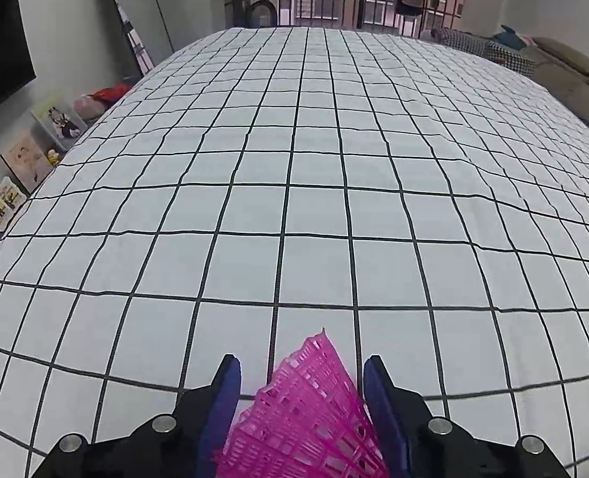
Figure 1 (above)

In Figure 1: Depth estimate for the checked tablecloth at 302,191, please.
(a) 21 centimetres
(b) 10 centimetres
a

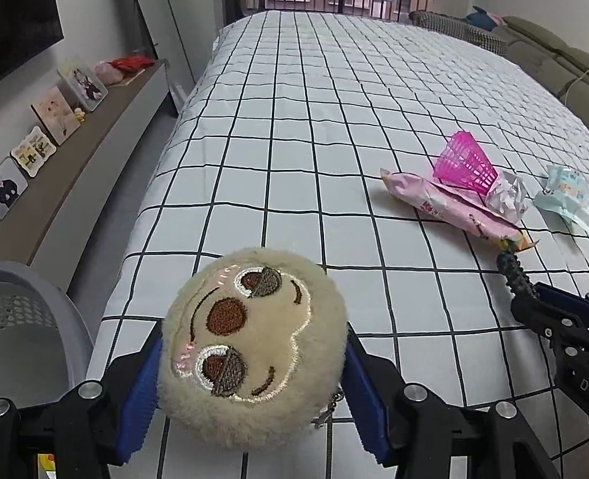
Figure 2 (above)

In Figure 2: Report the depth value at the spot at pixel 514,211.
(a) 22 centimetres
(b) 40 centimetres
a

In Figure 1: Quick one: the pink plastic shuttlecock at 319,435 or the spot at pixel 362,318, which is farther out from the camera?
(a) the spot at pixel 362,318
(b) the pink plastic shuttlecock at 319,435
a

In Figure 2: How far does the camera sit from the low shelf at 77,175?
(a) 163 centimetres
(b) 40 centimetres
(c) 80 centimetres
c

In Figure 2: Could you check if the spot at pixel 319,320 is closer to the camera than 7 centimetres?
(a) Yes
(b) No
b

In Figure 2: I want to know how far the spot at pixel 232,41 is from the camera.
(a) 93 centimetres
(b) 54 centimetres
b

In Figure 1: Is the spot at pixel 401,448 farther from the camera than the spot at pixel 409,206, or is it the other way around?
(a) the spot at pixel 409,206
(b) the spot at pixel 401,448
a

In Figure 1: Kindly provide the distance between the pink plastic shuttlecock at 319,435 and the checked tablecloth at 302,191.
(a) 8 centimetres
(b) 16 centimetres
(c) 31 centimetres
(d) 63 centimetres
b

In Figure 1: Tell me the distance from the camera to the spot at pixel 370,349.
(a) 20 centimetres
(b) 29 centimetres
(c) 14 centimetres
c

